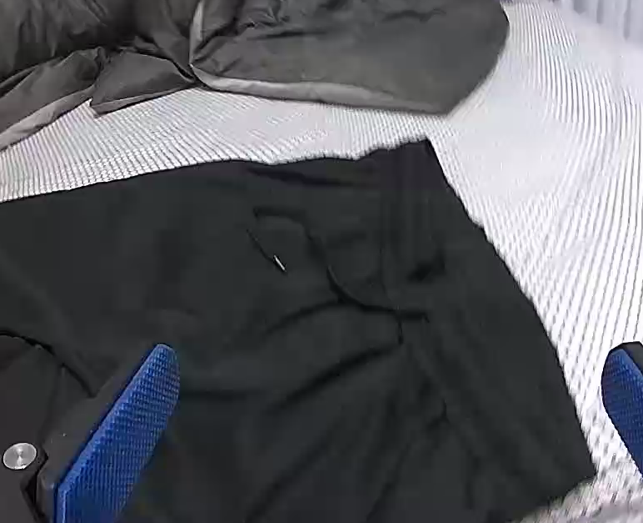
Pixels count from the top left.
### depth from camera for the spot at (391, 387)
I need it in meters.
0.268

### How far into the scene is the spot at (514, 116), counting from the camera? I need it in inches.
22.2

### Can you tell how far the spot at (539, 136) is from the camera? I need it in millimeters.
515

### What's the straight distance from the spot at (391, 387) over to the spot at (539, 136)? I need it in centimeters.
38.0

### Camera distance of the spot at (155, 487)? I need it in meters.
0.239

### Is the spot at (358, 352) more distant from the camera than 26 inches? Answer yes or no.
No

